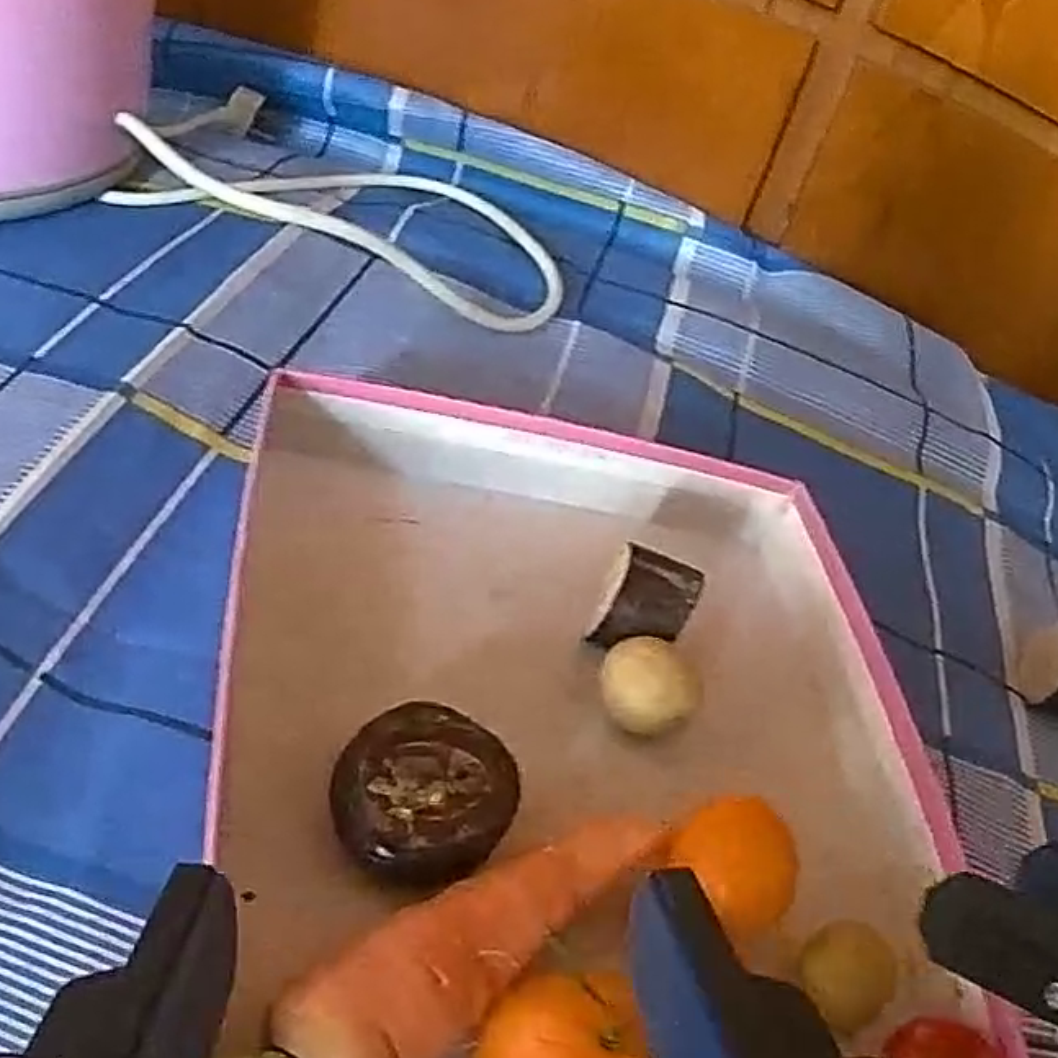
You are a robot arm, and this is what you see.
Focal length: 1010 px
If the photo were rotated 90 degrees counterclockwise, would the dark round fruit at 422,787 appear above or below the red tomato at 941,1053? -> Below
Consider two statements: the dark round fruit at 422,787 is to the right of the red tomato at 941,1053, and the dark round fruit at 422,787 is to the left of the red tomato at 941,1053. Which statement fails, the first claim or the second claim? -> The first claim
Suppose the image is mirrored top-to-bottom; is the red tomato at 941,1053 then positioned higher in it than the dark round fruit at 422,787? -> Yes
